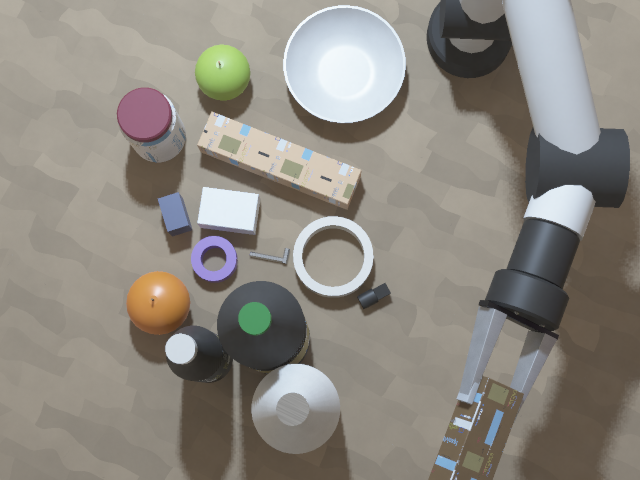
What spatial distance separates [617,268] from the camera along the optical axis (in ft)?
4.15

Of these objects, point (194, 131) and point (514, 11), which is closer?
point (514, 11)

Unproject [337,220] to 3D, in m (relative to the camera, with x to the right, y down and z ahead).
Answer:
(0.021, -0.024, 1.254)

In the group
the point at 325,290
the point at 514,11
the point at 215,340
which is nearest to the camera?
the point at 514,11

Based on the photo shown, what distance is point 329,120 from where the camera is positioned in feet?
4.14

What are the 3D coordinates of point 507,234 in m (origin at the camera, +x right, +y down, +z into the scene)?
(0.233, -0.007, 1.272)

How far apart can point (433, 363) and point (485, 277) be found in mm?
124

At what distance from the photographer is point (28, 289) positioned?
1271 millimetres

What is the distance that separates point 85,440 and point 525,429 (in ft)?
1.75

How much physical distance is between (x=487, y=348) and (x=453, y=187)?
331 mm

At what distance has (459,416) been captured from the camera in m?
1.01

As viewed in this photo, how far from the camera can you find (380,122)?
129.7 centimetres

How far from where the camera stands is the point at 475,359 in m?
1.00

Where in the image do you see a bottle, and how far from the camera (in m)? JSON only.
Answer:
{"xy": [263, 327], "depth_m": 0.948}

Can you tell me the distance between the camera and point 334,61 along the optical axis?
51.43 inches

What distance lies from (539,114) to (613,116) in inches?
12.73

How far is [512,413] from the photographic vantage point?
1006mm

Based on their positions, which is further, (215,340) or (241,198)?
(241,198)
